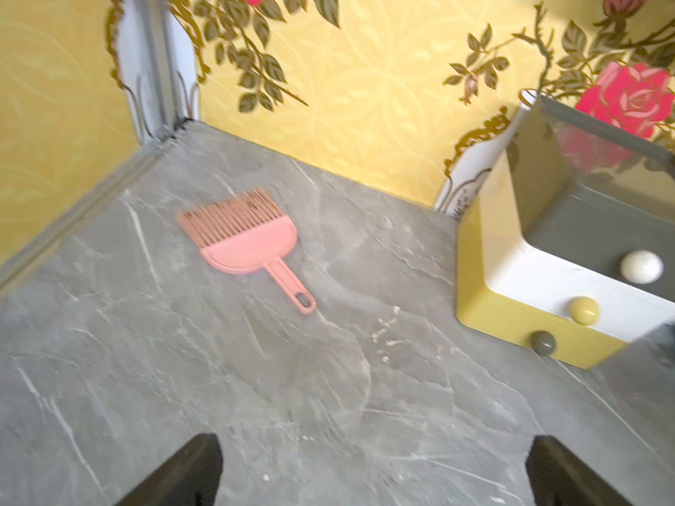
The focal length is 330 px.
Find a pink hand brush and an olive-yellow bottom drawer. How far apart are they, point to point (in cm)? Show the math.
Pink hand brush: pixel (244, 234), depth ≈ 42.0 cm
Olive-yellow bottom drawer: pixel (491, 312), depth ≈ 40.8 cm
Offset across the image ≈ 32.6 cm
Depth offset = 42.0 − 40.8 = 1.2 cm
Distance = √(offset across the image² + depth offset²) = √(32.6² + 1.2²) = 32.6 cm
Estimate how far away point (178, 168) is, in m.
0.47
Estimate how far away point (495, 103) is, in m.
0.48
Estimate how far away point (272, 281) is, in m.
0.40
